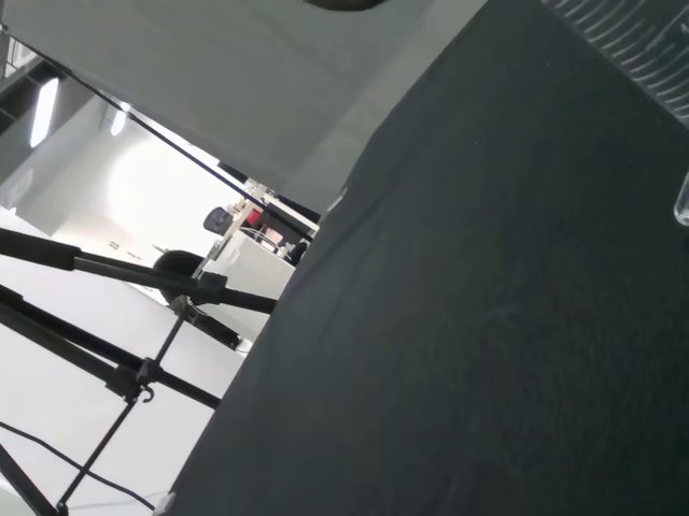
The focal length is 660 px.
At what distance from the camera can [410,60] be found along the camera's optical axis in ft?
5.17

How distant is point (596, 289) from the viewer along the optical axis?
0.644 ft

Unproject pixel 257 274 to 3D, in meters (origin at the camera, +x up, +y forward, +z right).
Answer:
(-0.064, 2.696, -0.367)

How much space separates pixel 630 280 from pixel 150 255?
22.977ft

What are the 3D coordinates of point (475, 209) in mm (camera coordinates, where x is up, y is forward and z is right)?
(26, 339, 66)

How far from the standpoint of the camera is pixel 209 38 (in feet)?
5.69

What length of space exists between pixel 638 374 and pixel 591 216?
8.2 cm

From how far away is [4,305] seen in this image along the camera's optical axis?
87.0 cm

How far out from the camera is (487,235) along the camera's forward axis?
30.1 cm

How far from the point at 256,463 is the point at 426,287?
16.9 cm

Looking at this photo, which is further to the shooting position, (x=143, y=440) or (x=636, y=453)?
(x=143, y=440)

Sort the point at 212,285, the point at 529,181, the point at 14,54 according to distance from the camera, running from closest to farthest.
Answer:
the point at 529,181 → the point at 212,285 → the point at 14,54

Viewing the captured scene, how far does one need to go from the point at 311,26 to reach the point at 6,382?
1447mm

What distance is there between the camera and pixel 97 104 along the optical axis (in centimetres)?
697.4

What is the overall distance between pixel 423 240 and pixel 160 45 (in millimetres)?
1626

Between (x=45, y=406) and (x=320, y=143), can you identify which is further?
(x=45, y=406)

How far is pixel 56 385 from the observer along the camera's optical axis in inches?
83.66

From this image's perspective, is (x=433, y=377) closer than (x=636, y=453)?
No

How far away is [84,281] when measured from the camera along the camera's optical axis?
8.156ft

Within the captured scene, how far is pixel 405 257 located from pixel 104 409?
199.2cm

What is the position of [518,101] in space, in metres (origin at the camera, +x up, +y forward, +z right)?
(0.094, 0.393, 0.102)

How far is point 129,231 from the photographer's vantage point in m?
6.83

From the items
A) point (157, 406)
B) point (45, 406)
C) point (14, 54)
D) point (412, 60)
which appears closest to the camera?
point (412, 60)
